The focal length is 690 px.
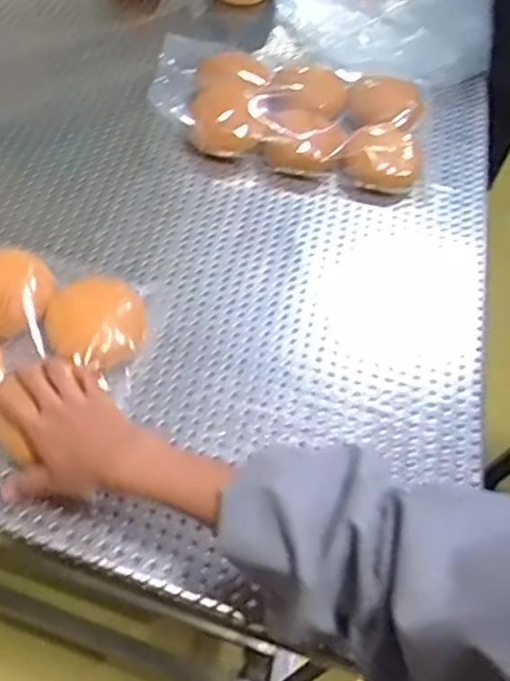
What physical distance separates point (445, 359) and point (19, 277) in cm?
43.4

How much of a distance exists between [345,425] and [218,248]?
23.6 centimetres

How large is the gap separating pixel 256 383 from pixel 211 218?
0.214 m

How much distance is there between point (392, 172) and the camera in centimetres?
83.0

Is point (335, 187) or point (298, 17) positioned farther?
point (298, 17)

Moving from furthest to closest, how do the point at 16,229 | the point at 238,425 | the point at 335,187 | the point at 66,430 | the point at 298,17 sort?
the point at 298,17, the point at 335,187, the point at 16,229, the point at 238,425, the point at 66,430

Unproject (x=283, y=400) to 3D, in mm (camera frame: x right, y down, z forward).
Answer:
(25, 53, 686)

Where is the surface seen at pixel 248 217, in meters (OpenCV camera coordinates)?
(-0.007, -0.146, 0.808)

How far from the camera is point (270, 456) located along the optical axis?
0.484 meters

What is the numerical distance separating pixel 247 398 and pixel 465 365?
222 millimetres

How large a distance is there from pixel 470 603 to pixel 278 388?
1.069 ft

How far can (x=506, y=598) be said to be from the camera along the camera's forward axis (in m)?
0.379

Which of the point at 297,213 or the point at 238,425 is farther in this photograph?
the point at 297,213

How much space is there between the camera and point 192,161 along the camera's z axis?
32.50 inches

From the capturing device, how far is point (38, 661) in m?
1.351

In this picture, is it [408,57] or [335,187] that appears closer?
[335,187]

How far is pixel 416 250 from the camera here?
835 millimetres

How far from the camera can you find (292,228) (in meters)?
0.809

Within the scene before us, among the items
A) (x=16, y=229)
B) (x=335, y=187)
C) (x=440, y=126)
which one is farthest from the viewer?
(x=440, y=126)

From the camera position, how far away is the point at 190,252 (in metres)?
0.762

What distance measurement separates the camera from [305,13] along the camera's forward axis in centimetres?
104.2

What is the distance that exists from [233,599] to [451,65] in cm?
79.3

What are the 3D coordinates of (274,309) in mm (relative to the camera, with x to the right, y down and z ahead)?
(19, -35, 745)
